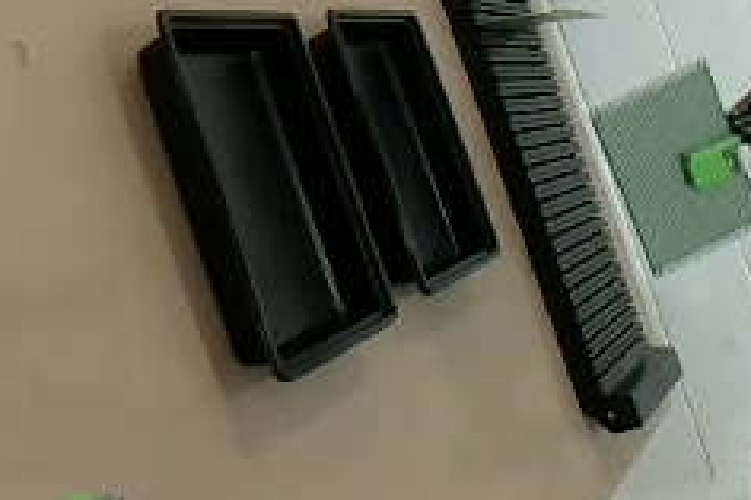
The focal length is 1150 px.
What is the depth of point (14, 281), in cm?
43.5
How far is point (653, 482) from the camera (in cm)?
220.0
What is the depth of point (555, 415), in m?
0.889
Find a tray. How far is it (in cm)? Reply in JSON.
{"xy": [272, 205], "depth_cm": 62.7}
